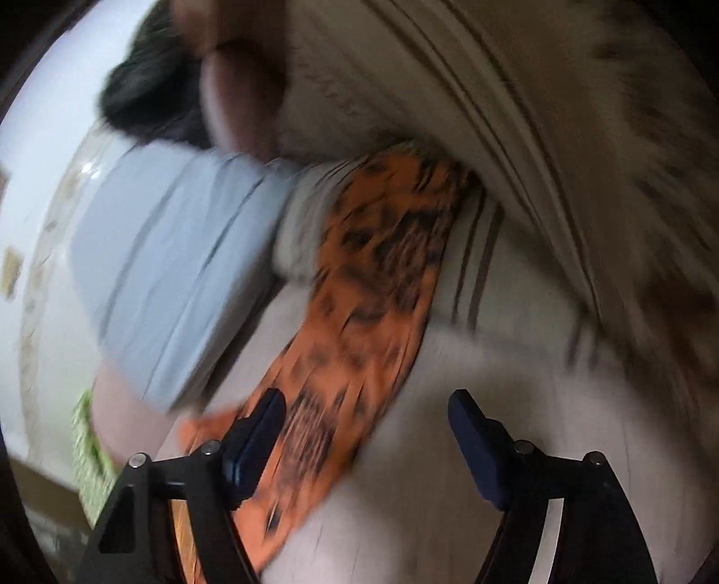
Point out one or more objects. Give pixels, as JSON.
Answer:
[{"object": "striped cushion", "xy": [517, 135]}]

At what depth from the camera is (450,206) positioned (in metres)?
0.180

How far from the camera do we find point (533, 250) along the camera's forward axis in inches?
5.68

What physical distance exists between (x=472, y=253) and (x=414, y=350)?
0.077 metres

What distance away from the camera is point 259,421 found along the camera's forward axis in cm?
8.8

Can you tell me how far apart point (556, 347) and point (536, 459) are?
0.095 meters

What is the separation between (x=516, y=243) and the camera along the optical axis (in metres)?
0.152

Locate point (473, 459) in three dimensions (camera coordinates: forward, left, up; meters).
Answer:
(0.079, -0.038, -0.050)

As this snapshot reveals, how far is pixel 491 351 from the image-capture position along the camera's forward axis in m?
0.162

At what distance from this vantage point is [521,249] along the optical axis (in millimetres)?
149

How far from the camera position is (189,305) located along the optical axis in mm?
254

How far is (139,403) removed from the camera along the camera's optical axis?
37.6cm

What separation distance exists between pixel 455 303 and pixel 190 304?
0.255 metres

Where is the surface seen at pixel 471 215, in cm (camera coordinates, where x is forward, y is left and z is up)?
(17.5, -7.7, 6.8)

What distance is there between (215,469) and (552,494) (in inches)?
3.73
